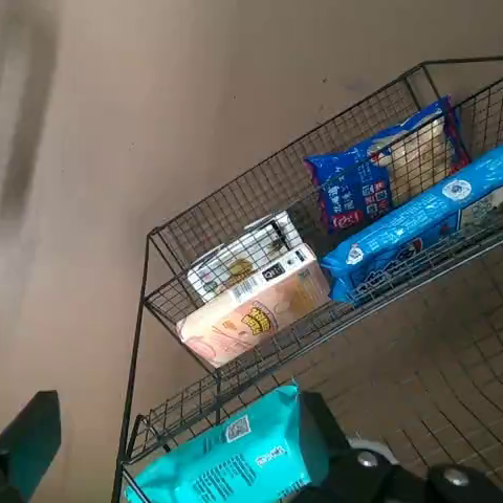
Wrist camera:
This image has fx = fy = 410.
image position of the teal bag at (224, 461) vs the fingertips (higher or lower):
lower
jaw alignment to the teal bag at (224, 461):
right by 19 mm, then down by 69 mm
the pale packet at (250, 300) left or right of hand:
right
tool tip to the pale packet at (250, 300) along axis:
237 mm
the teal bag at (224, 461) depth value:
225 mm
